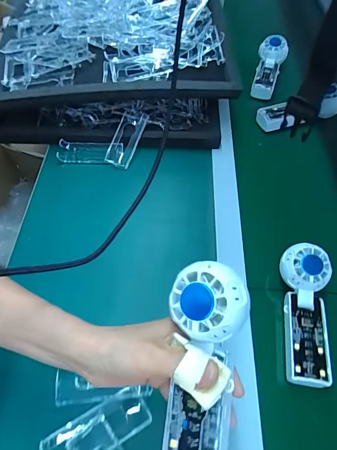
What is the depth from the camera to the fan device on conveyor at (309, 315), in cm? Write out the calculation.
Edge pixels: (305, 242), (305, 386)
Physical size across the line of sight: about 17.7 cm
Size in the image = 386 - 242 = 144 px
Focal length: about 320 px
Distance from the camera = focal length * physical size / size in the image = 320 * 17.7 / 144 = 39.3 cm
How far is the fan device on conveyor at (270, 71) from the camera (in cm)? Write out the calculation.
Edge pixels: (279, 34), (257, 99)
Physical size across the line of sight: about 14.4 cm
Size in the image = sqrt((279 - 257)^2 + (99 - 34)^2) = 69 px
Distance from the camera = focal length * physical size / size in the image = 320 * 14.4 / 69 = 66.8 cm
